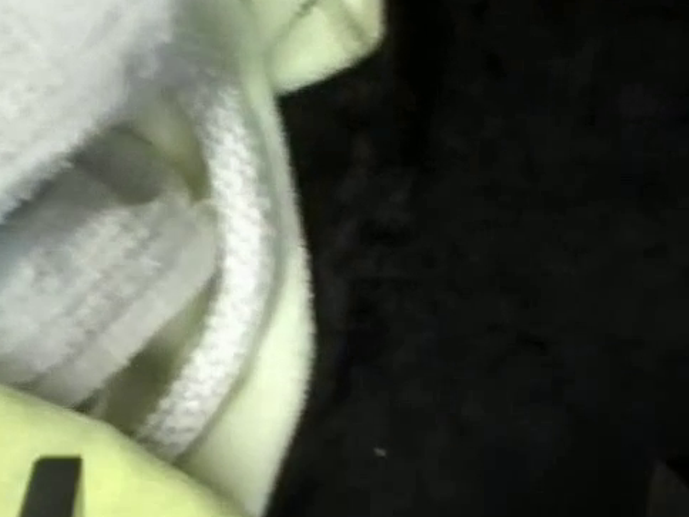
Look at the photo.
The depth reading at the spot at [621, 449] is 10 inches.
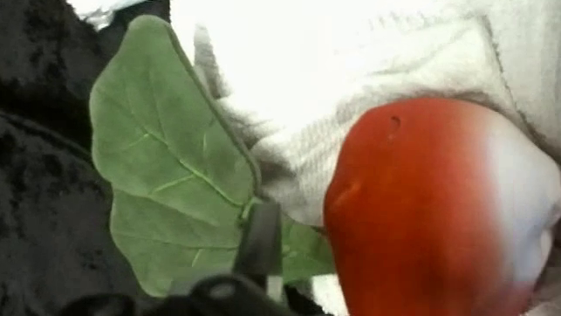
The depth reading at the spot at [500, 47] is 8 inches.
